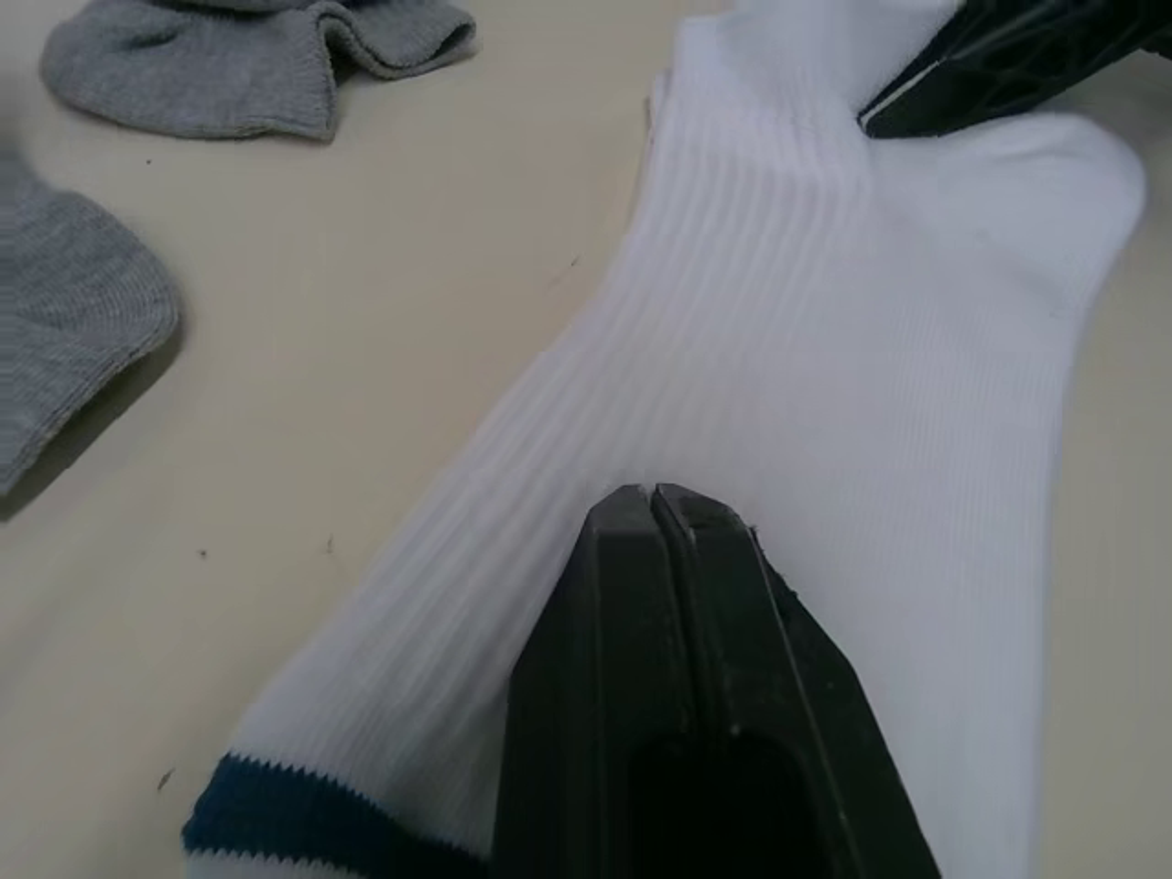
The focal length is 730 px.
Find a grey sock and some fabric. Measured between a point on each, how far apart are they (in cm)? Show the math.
Grey sock: pixel (86, 297), depth ≈ 12.3 cm
Fabric: pixel (169, 68), depth ≈ 16.1 cm
Gap in the image plane ≈ 5.9 cm
Depth gap = 16.1 − 12.3 = 3.8 cm
Straight-line distance = √(gap in the image plane² + depth gap²) = √(5.9² + 3.8²) = 7.0 cm
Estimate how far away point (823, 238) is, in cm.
13.7
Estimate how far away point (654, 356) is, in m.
0.117
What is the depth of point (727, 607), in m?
0.064
